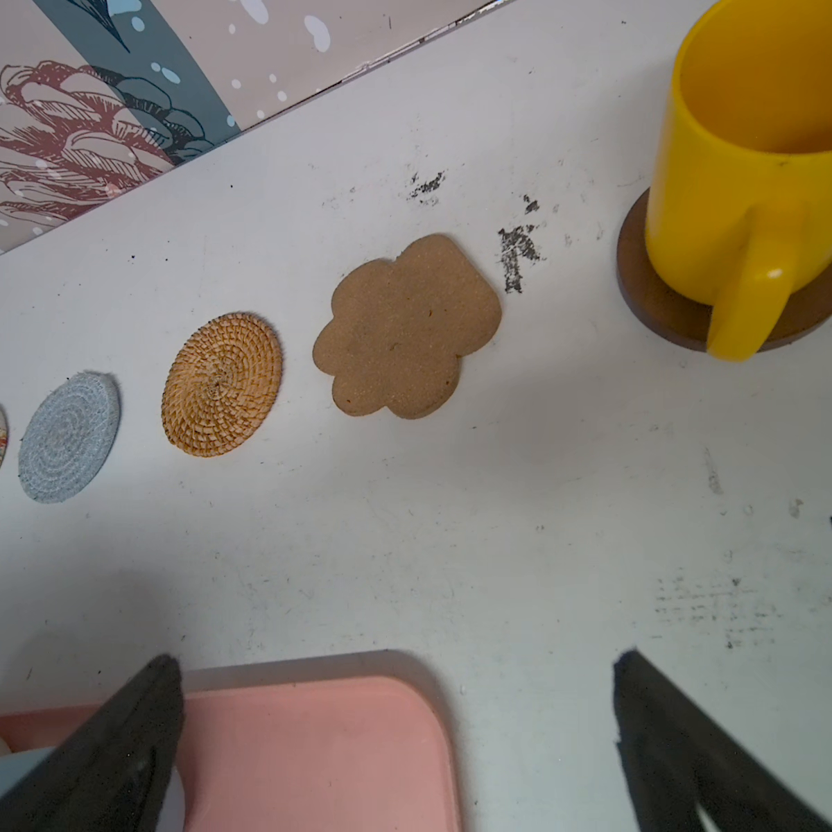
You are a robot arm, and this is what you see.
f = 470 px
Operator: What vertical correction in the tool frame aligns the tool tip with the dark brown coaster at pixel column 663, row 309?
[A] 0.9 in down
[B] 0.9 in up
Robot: [B] 0.9 in up
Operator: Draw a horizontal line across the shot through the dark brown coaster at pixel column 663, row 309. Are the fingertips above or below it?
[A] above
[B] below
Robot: [B] below
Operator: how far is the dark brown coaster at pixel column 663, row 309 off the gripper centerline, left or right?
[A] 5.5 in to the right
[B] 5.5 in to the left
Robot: [A] 5.5 in to the right
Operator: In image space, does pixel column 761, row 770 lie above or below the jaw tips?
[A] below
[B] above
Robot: [A] below
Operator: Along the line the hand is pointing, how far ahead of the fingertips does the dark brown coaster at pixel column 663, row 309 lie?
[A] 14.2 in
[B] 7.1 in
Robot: [B] 7.1 in
